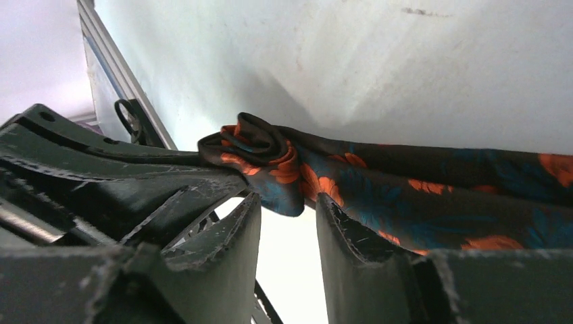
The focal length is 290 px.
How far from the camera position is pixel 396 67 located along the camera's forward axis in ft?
0.385

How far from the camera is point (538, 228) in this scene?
8.9 centimetres

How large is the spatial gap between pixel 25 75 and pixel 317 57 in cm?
59.1

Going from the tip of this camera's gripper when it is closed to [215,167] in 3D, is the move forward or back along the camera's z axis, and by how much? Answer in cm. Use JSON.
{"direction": "forward", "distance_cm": 2.8}

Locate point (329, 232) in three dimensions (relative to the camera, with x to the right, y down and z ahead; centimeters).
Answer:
(1.4, 2.4, 10.1)

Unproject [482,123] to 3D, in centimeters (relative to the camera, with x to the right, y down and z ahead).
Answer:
(6.8, -1.4, 10.2)

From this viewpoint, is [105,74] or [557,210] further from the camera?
[105,74]

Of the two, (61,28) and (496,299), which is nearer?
(496,299)

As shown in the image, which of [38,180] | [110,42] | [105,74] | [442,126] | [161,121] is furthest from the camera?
[105,74]

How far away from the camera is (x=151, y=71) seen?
31.6 cm

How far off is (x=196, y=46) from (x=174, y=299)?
0.220 metres

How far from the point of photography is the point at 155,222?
0.175 m

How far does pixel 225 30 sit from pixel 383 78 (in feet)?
0.397

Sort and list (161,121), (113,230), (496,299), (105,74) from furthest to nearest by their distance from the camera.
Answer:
(105,74) → (161,121) → (113,230) → (496,299)

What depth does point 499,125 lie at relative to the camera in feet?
0.321

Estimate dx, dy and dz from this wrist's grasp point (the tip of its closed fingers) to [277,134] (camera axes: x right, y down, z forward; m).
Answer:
(-0.006, -0.033, 0.013)

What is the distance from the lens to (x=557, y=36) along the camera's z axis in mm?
81

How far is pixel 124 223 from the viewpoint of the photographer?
0.168 metres

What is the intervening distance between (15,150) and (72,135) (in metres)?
0.032

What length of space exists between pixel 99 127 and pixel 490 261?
0.755 metres

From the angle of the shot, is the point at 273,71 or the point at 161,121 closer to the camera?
the point at 273,71

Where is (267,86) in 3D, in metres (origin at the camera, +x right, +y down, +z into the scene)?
(-0.014, -0.047, 0.180)

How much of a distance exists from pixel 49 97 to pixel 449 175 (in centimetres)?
69.1

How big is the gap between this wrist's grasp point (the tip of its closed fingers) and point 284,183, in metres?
0.013

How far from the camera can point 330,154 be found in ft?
0.491

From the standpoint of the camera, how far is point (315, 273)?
0.208 meters

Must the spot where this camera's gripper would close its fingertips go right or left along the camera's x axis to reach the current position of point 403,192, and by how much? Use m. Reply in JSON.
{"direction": "right", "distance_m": 0.048}
